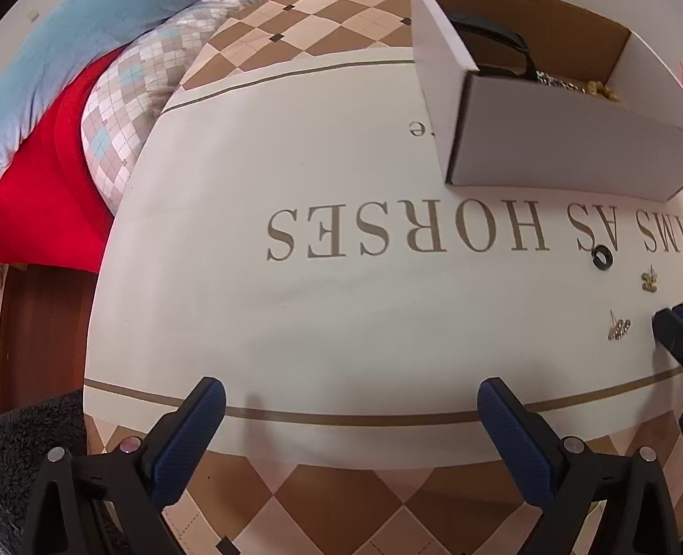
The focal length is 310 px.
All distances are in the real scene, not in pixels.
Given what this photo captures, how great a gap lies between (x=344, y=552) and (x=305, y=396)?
8.3cm

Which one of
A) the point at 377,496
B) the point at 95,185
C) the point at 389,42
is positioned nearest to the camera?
the point at 377,496

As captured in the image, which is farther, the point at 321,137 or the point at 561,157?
the point at 321,137

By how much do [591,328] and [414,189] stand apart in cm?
11.5

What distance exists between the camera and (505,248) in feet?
0.43

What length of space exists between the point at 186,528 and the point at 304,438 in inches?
3.97

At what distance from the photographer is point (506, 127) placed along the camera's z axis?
9.9cm

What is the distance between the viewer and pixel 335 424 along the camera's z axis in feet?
0.40

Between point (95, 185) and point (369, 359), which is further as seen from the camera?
point (95, 185)

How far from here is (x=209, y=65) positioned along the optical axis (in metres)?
0.23

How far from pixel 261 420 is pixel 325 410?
0.03m

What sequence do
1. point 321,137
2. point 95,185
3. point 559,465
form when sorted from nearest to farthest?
1. point 559,465
2. point 321,137
3. point 95,185

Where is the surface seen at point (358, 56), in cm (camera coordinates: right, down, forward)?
(1.1, -16.9, 19.0)

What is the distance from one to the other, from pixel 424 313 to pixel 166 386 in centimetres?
13.8

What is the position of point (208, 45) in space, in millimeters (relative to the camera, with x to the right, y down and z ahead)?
(-146, -255, 242)

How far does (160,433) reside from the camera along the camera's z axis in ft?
0.23

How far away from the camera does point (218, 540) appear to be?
11.0 cm

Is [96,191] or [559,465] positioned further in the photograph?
[96,191]

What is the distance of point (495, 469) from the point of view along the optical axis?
10.3cm

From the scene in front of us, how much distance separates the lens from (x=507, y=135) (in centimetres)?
10.4

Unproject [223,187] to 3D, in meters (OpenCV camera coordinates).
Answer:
(-0.071, -0.054, 0.170)

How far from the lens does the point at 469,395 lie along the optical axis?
116 millimetres

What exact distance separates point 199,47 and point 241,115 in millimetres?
237
